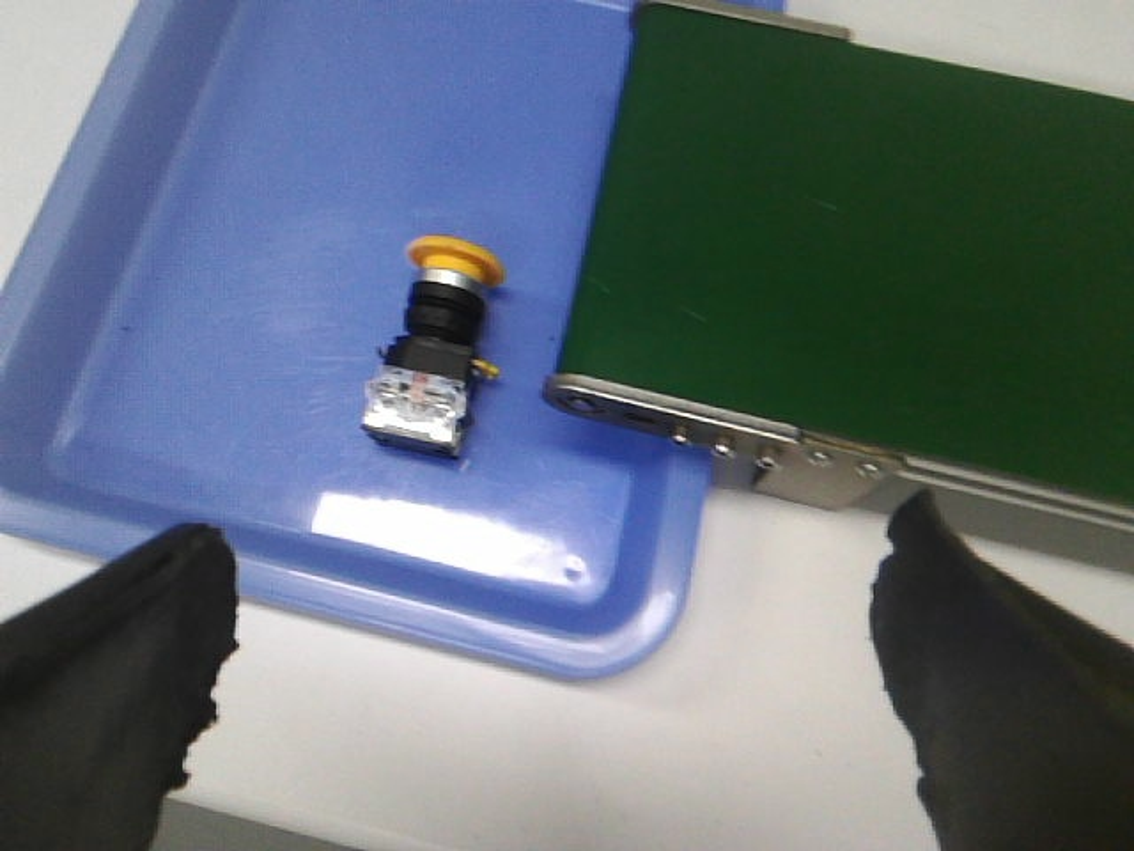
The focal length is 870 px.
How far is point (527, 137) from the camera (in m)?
0.377
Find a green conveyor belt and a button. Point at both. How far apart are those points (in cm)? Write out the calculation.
Green conveyor belt: pixel (851, 247), depth ≈ 29.1 cm
Button: pixel (429, 348), depth ≈ 31.2 cm
Difference in the image plane ≈ 14.8 cm
Depth difference = 31.2 − 29.1 = 2.1 cm
Total distance = √(difference in the image plane² + depth difference²) = √(14.8² + 2.1²) = 14.9 cm
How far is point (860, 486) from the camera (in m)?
0.294
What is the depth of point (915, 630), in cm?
9.5
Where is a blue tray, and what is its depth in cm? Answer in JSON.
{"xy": [213, 213], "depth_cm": 36.1}
